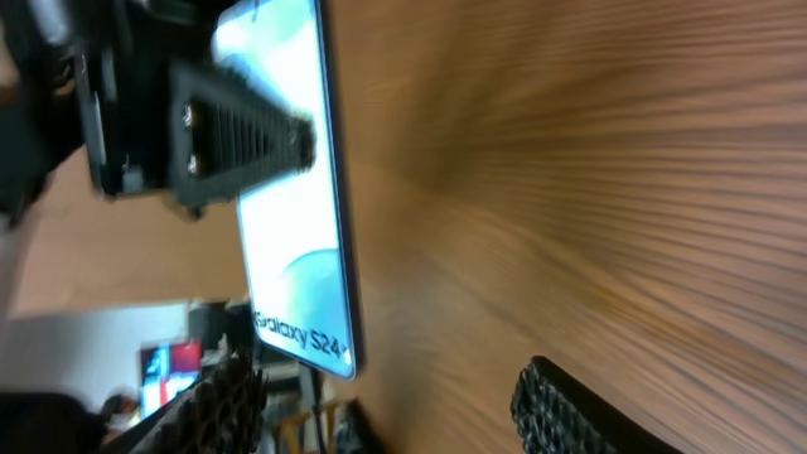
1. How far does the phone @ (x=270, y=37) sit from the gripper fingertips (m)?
0.137 metres
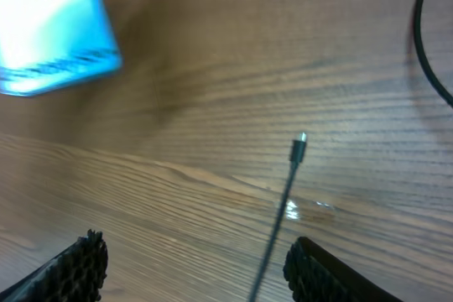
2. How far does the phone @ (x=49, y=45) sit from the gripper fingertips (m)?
0.165 metres
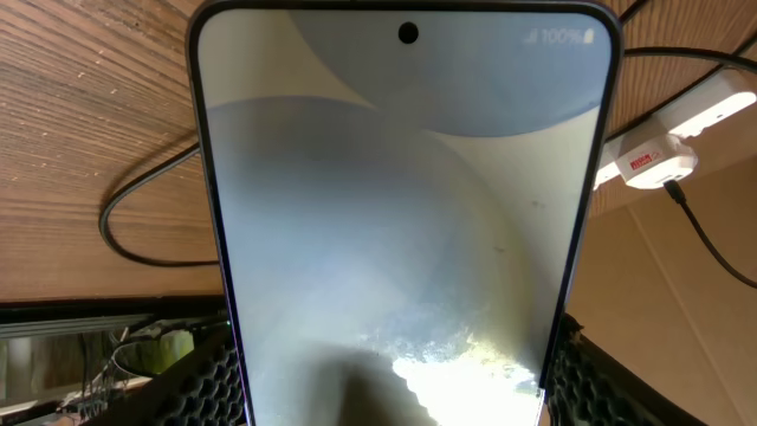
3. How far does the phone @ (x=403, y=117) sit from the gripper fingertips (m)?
0.058 metres
